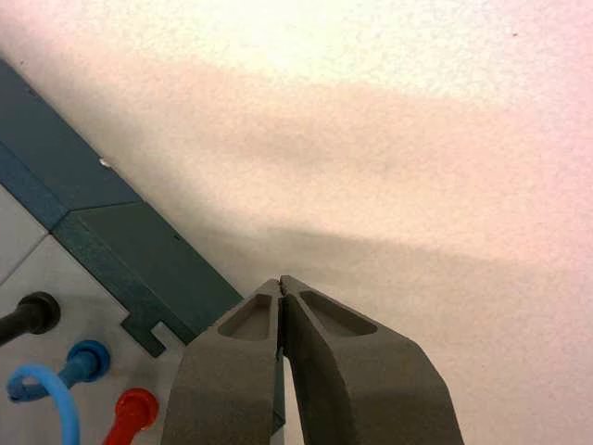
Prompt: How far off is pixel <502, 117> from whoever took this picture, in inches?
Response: Maybe 8.0 in.

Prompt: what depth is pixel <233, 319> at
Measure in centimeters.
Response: Its depth is about 9.6 cm.

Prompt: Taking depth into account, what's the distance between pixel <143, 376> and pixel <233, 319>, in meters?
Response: roughly 0.047 m

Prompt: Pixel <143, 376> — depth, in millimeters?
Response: The camera is 119 mm from pixel <143, 376>.

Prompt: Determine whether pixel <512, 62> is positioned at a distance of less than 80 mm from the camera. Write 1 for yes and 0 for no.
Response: 0

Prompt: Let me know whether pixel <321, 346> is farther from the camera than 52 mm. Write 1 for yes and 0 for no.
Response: 1

